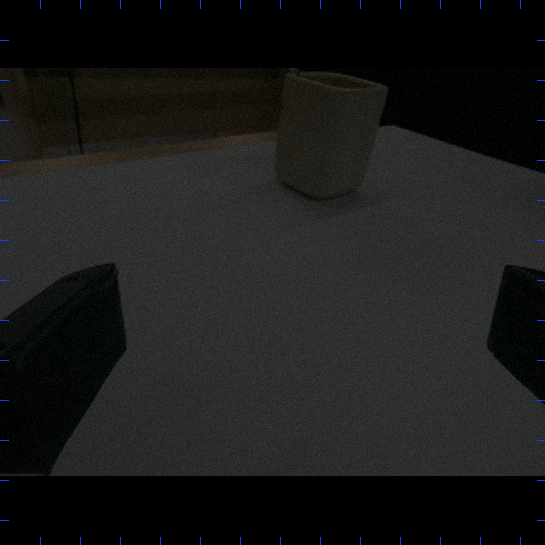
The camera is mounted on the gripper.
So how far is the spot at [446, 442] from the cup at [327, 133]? Just about 26.8 centimetres.
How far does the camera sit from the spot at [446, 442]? About 17.7 centimetres from the camera.
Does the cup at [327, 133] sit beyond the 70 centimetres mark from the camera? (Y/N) N.
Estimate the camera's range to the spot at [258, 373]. 19.7 centimetres.
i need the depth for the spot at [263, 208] Roughly 35.7 centimetres.
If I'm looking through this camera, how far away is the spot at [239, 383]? Approximately 19.1 centimetres.
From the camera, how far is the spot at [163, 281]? Depth: 25.0 centimetres.
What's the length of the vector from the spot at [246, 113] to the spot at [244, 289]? Roughly 176.5 centimetres.
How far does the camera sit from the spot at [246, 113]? Roughly 182.3 centimetres.
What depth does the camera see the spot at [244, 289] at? 25.3 centimetres or so.
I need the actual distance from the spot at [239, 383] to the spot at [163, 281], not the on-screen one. Looks like 9.6 centimetres.
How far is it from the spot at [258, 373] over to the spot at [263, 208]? 19.7 centimetres
